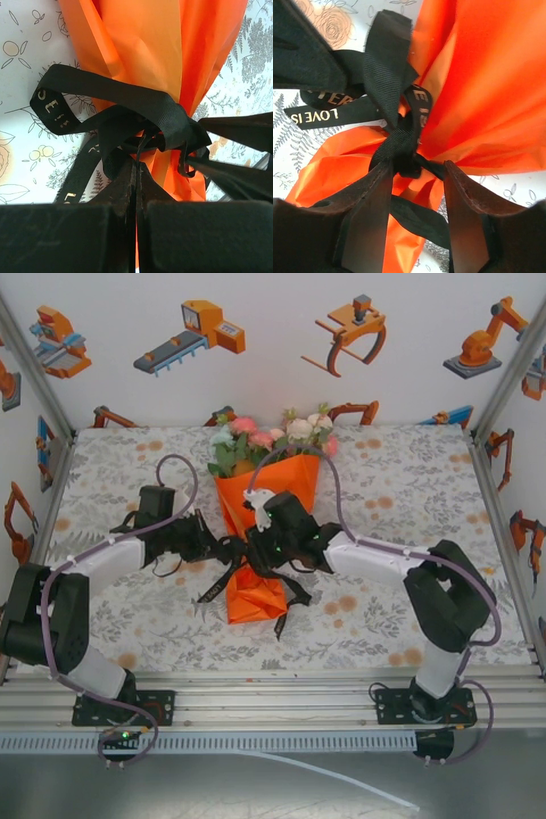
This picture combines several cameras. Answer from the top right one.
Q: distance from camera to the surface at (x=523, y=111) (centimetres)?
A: approx. 17.6 centimetres
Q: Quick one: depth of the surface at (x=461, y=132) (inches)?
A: approx. 7.5 inches
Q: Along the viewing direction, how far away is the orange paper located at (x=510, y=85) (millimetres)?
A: approx. 176 millimetres
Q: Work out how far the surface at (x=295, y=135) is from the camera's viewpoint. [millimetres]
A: approx. 244 millimetres
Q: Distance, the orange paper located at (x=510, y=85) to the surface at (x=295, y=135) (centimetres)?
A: approx. 21.7 centimetres
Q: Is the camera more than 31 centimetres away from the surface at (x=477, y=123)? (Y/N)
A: N
